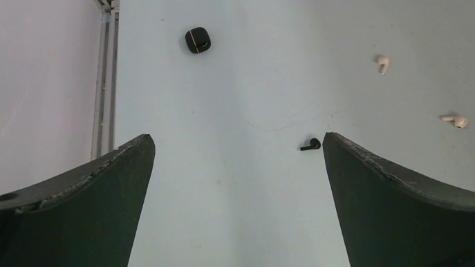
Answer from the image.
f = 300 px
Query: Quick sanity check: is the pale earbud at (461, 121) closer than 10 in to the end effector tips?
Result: nope
